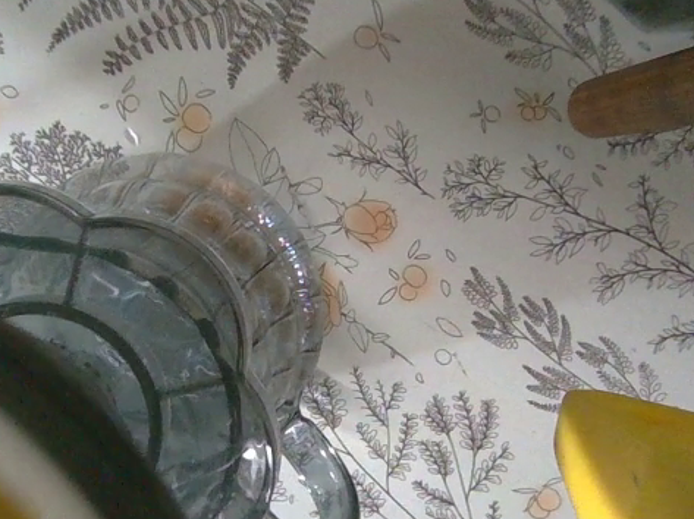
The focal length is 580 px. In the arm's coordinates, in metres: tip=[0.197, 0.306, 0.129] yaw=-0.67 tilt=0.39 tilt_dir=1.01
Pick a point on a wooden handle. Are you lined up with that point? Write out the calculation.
Wooden handle: at (662, 87)
Where the gripper would land: (315, 283)
Error right in the picture ~ 0.089 m
Error up in the picture ~ 0.060 m
Picture right, in the arm's axes = (cos(yaw), sin(yaw)) = (cos(-0.67), sin(-0.67)) = (0.784, -0.621)
Picture up, in the arm's axes = (-sin(yaw), cos(yaw)) = (0.621, 0.784)
Move = error right * picture right + error up * picture up = 0.089 * (0.784, -0.621) + 0.060 * (0.621, 0.784) = (0.107, -0.008) m
New position = tip + move = (0.197, 0.306) + (0.107, -0.008) = (0.304, 0.298) m
Distance to move = sqrt(0.107**2 + (-0.008)**2) = 0.107 m
Lined up (within 0.02 m)? 0.107 >= 0.02, so no
